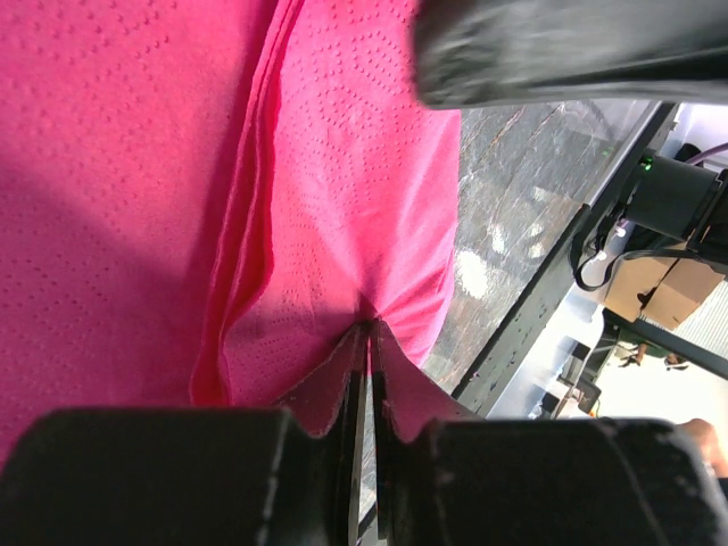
<question>Length of the straight line joining the point at x=272, y=373 and the point at x=142, y=35? Measure in mm. Roughly is fine. Reply in plain English.</question>
<answer>The distance of the point at x=272, y=373 from the point at x=142, y=35 is about 81 mm.</answer>
<question>What's the straight distance from the point at x=211, y=188 over to the point at x=440, y=414? Measure in mm. Roughly is fine. Reply in plain English.</question>
<answer>From the point at x=211, y=188 to the point at x=440, y=414 it is 58 mm.</answer>
<question>Next, the distance between the point at x=469, y=110 and the point at x=247, y=352. Measure in mm. Roughly is fine. Reply in plain English.</question>
<answer>The straight-line distance between the point at x=469, y=110 and the point at x=247, y=352 is 101 mm.</answer>
<question>Would you say the point at x=469, y=110 sits under 100 mm away from the camera? Write 1 for yes and 0 for no.</question>
<answer>0</answer>
<question>Less than 40 mm from the camera: is that where the point at x=142, y=35 is? Write 1 for yes and 0 for no.</question>
<answer>0</answer>
<question>What depth does the camera see the point at x=247, y=352 at? Measure in mm. Roughly is fine. Reply in plain English.</question>
<answer>From where the picture was taken, the point at x=247, y=352 is about 107 mm away.</answer>
<question>The point at x=272, y=373 is how far from the camera? Measure in mm. Roughly is fine. Reply in plain English.</question>
<answer>From the lens, the point at x=272, y=373 is about 117 mm away.</answer>
<question>So how far away from us is the point at x=440, y=414 in this picture? Measure in mm. Roughly is fine. Reply in plain English.</question>
<answer>In camera coordinates, the point at x=440, y=414 has a depth of 77 mm.</answer>
